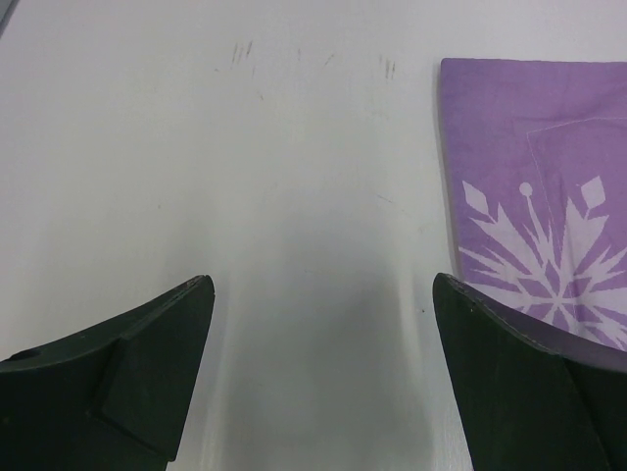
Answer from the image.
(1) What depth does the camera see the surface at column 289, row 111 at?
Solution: ~8.7 inches
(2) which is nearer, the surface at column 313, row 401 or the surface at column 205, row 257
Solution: the surface at column 313, row 401
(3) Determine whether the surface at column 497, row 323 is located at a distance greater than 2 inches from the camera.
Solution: yes
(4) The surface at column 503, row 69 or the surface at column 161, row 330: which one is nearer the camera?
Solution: the surface at column 161, row 330
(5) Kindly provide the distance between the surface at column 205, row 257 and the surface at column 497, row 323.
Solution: ~5.4 inches
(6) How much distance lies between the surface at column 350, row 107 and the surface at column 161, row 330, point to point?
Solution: ~6.5 inches
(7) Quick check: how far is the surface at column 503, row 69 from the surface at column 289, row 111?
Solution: ~5.1 inches
